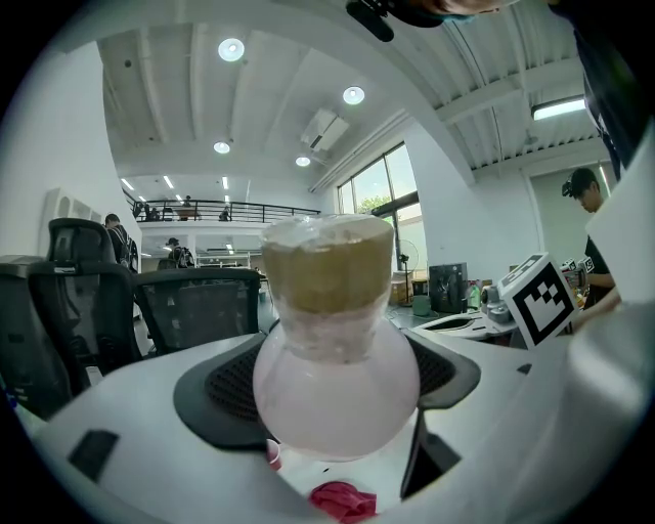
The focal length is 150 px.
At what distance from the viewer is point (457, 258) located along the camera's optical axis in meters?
2.709

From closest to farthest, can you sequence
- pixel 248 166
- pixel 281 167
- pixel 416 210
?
pixel 416 210
pixel 248 166
pixel 281 167

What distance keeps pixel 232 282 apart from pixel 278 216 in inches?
226.30

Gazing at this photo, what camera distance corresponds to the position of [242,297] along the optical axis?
556 millimetres

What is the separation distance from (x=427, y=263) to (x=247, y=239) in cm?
562.7

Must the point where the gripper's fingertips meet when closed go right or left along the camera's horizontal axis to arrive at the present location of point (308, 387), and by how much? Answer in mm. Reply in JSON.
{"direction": "left", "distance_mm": 18}

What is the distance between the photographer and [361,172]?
16.889 ft

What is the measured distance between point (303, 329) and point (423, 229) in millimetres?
4493

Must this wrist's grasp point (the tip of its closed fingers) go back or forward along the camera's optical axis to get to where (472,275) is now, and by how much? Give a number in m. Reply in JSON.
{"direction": "forward", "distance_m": 2.355}

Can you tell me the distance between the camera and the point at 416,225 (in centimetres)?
386.7

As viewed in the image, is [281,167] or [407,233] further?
[281,167]

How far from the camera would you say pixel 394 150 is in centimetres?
396.7

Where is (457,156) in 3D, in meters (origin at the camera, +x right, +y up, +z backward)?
(1.722, 1.403, -1.473)

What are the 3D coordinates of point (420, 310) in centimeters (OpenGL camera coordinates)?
(165.6, -92.2, -251.9)

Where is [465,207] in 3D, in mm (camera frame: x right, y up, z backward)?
(2763, 1086, -2459)

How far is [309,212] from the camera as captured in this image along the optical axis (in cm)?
648.9

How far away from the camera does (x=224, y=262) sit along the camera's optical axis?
4917 millimetres

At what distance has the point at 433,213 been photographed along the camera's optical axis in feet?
10.111

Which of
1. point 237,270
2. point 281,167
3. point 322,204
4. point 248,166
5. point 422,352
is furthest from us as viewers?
point 322,204

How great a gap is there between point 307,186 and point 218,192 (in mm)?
3612

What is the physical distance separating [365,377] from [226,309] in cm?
64.1

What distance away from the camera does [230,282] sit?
1.655 feet

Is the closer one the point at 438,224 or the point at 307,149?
the point at 438,224

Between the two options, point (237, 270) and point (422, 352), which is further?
point (237, 270)

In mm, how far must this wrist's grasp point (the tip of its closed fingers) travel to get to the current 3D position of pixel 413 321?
2693

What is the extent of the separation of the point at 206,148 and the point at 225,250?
3.494m

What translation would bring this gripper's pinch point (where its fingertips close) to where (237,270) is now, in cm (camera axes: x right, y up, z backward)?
(-33.6, 1.6, -39.5)
